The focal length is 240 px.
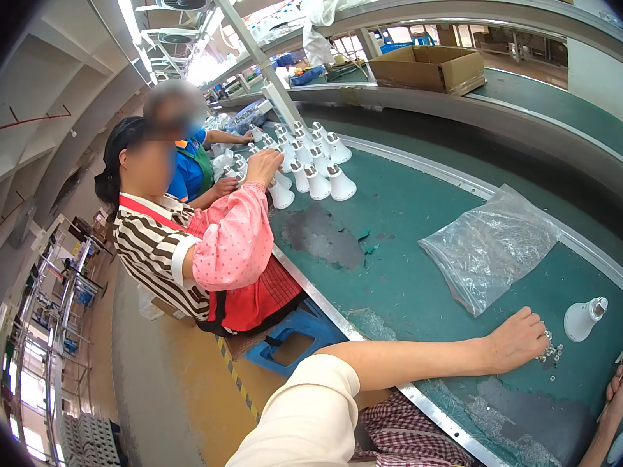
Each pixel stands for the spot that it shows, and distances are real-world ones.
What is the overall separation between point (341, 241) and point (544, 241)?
0.409 metres

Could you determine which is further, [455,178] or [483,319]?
[455,178]

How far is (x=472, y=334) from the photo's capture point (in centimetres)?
27.3

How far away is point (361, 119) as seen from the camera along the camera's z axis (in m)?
0.914

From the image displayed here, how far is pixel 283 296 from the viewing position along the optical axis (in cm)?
69.0

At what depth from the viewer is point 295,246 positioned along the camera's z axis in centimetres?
54.5

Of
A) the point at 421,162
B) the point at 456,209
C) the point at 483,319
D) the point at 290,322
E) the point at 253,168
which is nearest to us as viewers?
the point at 483,319

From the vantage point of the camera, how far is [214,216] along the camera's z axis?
742mm

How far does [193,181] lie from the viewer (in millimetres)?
909

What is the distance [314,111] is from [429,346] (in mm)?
1259

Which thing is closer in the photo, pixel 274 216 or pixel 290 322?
pixel 274 216

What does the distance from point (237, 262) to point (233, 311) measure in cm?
33.4

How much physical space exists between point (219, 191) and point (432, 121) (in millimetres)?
792

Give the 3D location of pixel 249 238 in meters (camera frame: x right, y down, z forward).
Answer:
(-0.112, 0.009, 0.423)

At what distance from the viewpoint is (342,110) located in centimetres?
105.7

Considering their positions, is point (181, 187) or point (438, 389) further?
point (181, 187)

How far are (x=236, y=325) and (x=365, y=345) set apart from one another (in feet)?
1.683

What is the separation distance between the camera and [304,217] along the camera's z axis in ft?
1.951

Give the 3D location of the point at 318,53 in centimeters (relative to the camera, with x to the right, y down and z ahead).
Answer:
(0.9, -41.7, 43.7)

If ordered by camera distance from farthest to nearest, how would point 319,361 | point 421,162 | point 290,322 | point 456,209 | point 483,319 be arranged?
point 290,322 → point 421,162 → point 456,209 → point 483,319 → point 319,361

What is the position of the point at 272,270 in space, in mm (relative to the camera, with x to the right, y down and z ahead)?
(-122, 115, 740)

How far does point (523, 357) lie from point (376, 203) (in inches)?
16.61

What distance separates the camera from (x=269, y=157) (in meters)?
0.583
